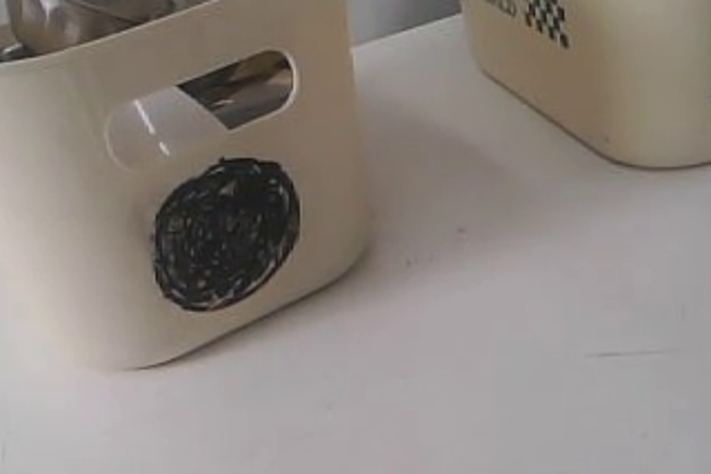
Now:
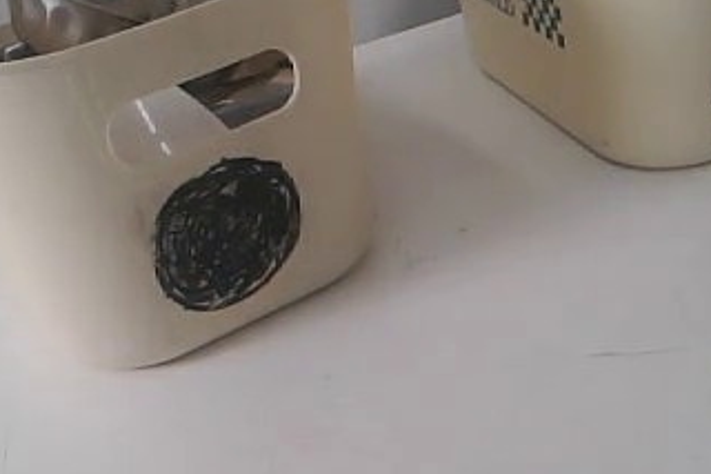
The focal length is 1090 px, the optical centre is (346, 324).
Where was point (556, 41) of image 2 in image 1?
[559, 41]
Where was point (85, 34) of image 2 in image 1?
[83, 35]
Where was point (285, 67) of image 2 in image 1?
[283, 68]
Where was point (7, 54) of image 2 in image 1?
[6, 55]
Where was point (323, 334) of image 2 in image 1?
[323, 335]
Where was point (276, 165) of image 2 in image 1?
[275, 166]
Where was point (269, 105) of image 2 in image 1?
[268, 106]
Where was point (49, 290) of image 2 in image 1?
[48, 291]
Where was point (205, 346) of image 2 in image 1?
[204, 346]
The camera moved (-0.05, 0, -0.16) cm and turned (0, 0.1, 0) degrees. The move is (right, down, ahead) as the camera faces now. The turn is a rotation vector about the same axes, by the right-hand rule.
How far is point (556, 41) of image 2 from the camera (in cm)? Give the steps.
Match in image 1: (559, 41)
Lens distortion: small
Without the rotation = (559, 41) rotated by (0, -0.1, 0) degrees = (557, 41)
Shift in x = 557 - 556 = 1 px, too small to triangulate
Depth ~ 53.8 cm
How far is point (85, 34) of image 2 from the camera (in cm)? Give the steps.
Match in image 1: (83, 35)
Lens distortion: small
Without the rotation = (83, 35) rotated by (0, -0.1, 0) degrees = (81, 35)
Shift in x = 81 - 85 = -4 px, too small to triangulate
Depth ~ 44.8 cm
